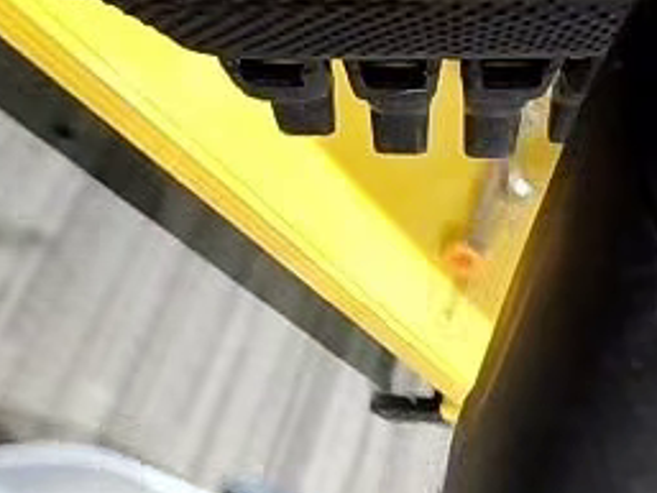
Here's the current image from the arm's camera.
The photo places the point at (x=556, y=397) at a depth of 7.0 cm.
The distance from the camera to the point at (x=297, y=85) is 13.8 cm.
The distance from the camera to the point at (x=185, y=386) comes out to 85.6 cm.
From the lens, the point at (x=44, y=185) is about 74.9 cm away.
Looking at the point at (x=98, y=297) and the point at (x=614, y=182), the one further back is the point at (x=98, y=297).
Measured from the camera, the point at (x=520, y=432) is 7.4 cm away.
